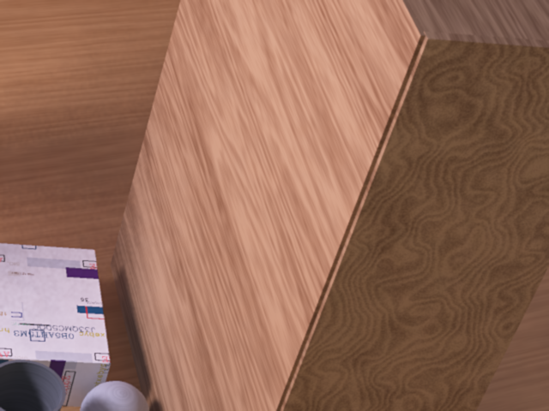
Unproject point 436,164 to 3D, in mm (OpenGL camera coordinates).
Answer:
(111, 28, -1085)

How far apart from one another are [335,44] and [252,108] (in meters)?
0.18

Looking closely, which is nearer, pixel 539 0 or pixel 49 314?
pixel 539 0

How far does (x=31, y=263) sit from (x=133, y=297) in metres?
0.11

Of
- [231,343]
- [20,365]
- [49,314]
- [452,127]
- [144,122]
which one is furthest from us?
[144,122]

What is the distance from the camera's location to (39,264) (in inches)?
62.64

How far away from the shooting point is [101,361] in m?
1.51

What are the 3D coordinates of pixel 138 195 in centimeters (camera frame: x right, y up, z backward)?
(-13.9, 1.0, -161.6)

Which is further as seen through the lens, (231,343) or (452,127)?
(231,343)

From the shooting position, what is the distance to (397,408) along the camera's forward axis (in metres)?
1.26

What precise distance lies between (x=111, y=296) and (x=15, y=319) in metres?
0.17

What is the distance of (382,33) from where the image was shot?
1064mm

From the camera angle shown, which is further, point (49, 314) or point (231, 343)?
point (49, 314)

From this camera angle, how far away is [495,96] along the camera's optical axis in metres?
1.05

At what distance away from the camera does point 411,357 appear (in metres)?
1.22

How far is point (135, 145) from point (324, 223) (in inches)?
30.10

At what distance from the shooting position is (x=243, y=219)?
1.31m

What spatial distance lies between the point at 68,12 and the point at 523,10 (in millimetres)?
1088

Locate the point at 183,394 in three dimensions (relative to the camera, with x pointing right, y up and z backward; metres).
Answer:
(-0.084, -0.174, -1.455)

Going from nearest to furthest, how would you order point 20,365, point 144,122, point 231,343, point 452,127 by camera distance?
point 452,127 < point 231,343 < point 20,365 < point 144,122

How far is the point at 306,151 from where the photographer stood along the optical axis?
1186mm

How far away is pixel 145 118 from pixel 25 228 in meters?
0.27

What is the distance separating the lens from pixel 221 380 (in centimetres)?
135.4
